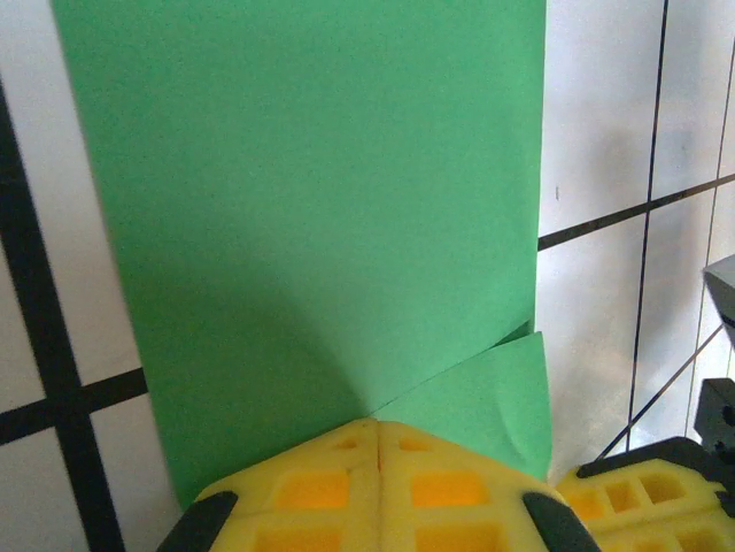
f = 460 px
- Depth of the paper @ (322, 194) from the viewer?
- 7.8cm.
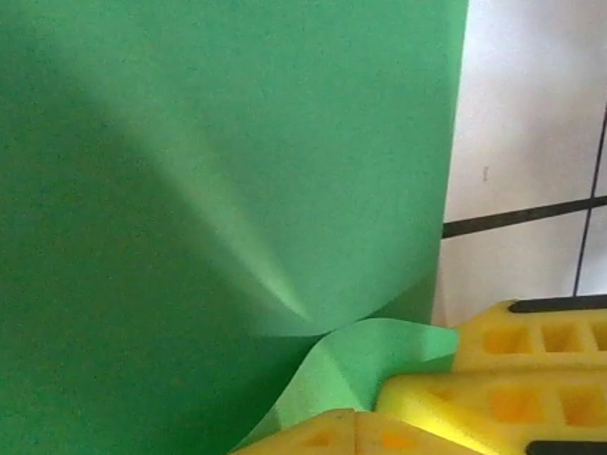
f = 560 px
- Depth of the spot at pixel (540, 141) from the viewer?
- 15.7cm.
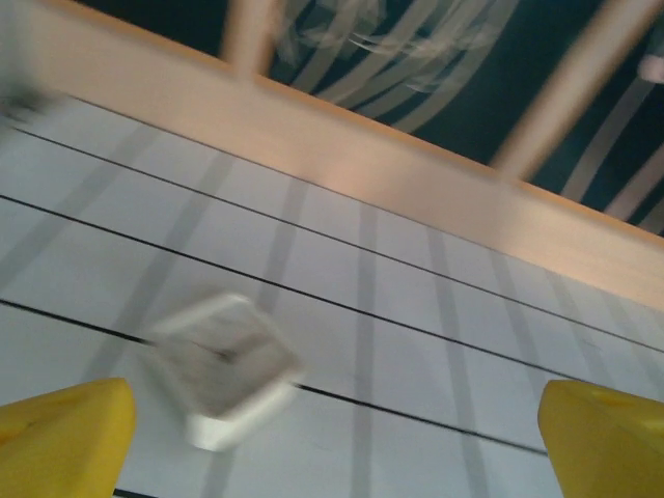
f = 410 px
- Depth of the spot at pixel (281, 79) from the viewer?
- 47.9cm.
